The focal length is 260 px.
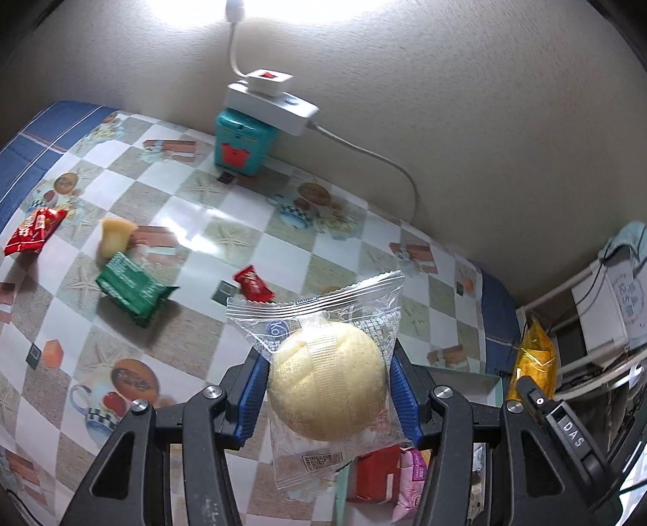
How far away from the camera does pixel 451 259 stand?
17.31 inches

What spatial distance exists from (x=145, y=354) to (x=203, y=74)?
1.257ft

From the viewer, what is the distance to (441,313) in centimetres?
37.2

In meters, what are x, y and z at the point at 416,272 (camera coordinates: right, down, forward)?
(0.149, 0.014, 0.392)

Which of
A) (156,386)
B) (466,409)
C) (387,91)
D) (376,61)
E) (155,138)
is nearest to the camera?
(466,409)

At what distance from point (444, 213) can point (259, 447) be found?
0.448 metres

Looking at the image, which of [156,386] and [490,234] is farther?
[490,234]

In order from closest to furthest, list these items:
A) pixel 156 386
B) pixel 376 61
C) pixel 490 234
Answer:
pixel 156 386 → pixel 376 61 → pixel 490 234

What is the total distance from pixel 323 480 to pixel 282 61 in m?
0.496

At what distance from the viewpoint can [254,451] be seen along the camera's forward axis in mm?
181

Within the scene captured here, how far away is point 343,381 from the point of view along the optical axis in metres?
0.095

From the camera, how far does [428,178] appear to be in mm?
375

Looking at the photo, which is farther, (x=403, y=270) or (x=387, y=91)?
(x=403, y=270)

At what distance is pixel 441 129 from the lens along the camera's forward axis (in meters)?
0.305

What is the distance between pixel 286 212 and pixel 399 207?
0.679 feet

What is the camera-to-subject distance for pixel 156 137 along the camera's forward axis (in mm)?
312

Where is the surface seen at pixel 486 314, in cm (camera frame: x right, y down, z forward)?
(32.9, 10.0, 43.4)

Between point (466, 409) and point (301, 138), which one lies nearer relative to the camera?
point (466, 409)

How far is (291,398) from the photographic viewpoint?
92mm

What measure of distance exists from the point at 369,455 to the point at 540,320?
75.7cm

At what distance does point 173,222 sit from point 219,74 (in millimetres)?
234

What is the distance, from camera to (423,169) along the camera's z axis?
0.364 m

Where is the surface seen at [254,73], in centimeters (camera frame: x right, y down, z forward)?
(-8.4, -23.3, 24.2)
